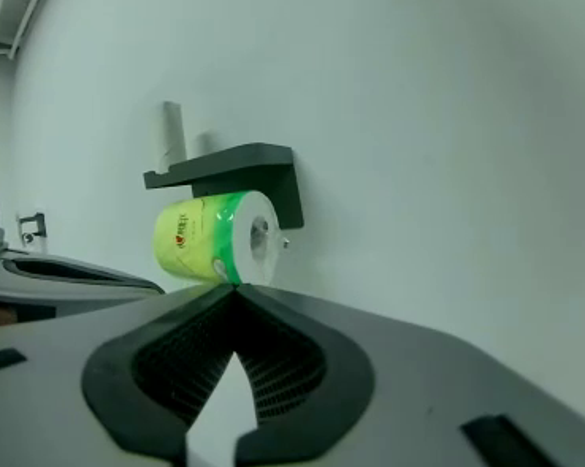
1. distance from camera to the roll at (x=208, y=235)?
It's about 18.9 centimetres away.
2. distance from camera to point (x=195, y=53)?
It's about 27.1 centimetres away.
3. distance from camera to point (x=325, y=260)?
It's about 28.9 centimetres away.
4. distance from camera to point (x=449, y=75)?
It's about 18.4 centimetres away.
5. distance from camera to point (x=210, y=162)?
It's about 21.0 centimetres away.
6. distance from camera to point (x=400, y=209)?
It's about 24.2 centimetres away.
